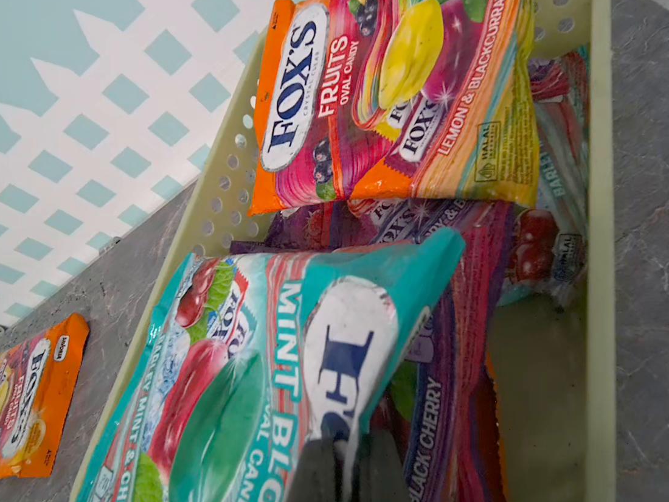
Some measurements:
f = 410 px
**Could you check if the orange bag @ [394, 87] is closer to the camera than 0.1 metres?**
no

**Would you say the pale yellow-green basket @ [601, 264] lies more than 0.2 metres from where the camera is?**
no

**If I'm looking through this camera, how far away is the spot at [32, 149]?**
0.419 metres

